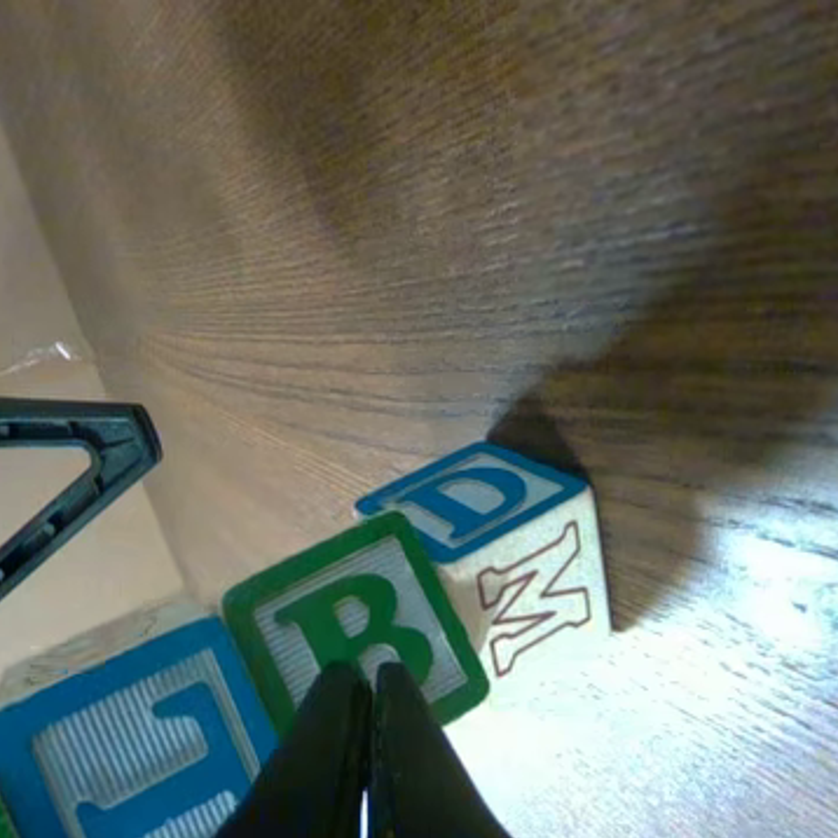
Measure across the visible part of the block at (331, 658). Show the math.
Actual size ≈ 2.8 cm
Endpoints: (261, 692), (449, 601)
Apparent size = √((449 - 261)² + (692 - 601)²) = 209 px
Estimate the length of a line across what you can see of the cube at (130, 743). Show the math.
Actual size ≈ 3.0 cm
Endpoints: (6, 793), (256, 693)
Apparent size = √((256 - 6)² + (793 - 693)²) = 269 px
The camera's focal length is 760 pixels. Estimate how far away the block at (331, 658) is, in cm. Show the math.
Depth = focal length × actual size / apparent size = 760 × 2.8 / 209 = 10.2 cm
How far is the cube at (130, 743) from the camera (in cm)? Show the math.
Depth = focal length × actual size / apparent size = 760 × 3.0 / 269 = 8.5 cm
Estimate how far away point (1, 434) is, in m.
0.176
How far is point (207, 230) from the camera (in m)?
0.246
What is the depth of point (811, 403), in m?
0.081
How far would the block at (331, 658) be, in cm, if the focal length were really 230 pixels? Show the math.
Depth = focal length × actual size / apparent size = 230 × 2.8 / 209 = 3.1 cm
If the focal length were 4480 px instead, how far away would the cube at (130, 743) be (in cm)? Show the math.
Depth = focal length × actual size / apparent size = 4480 × 3.0 / 269 = 50.0 cm
